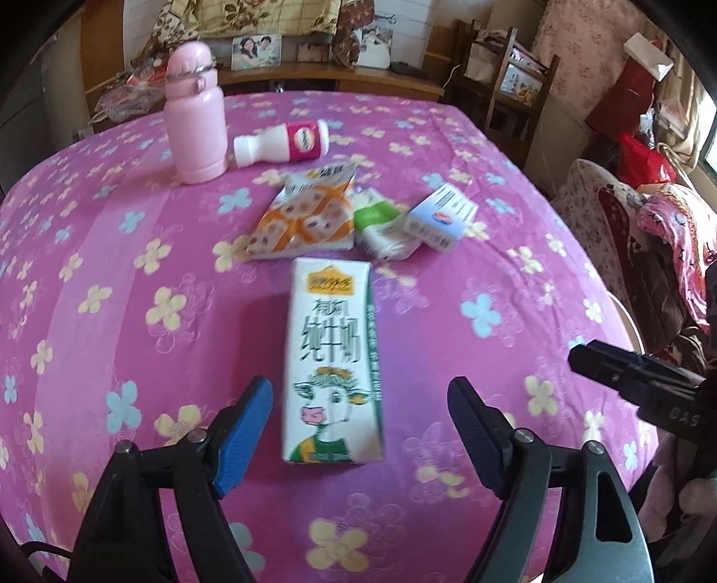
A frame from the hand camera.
the small bottle seen at <281, 145> distance from viewpoint (millimeters):
264
distance from the crinkly snack wrapper seen at <308, 212> to the small bottle seen at <281, 145> (millimeters):
141
point <457, 261> observed depth (millimeters):
243
the crinkly snack wrapper seen at <308, 212> z distance from camera (millimeters):
196
measured depth of the rounded pink flask seen at <196, 117> (millimeters):
190
point <173, 177> depth (millimeters):
262
